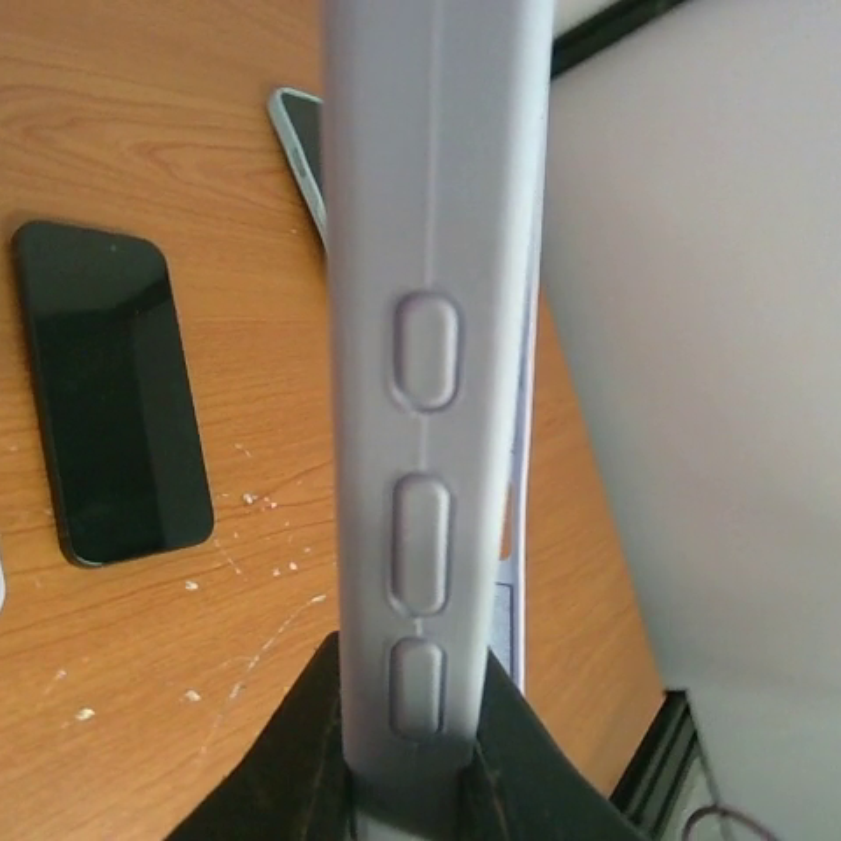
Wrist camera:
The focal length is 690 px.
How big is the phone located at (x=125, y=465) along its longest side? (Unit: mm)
146

